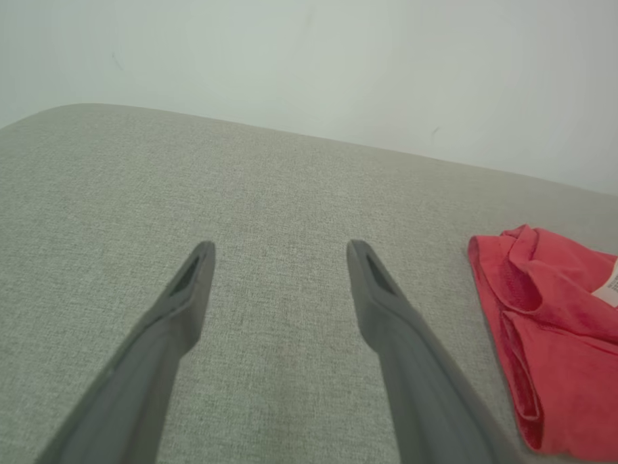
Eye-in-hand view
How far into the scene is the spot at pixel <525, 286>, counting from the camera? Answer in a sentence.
The camera sees the spot at pixel <525, 286> at a depth of 229mm.
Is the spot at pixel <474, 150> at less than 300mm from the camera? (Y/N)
N
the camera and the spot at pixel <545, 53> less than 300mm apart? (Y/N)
N
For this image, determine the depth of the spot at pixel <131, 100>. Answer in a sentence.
The spot at pixel <131, 100> lies at roughly 582mm from the camera.
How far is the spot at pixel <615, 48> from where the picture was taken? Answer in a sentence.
Measured from the camera, the spot at pixel <615, 48> is 581mm away.
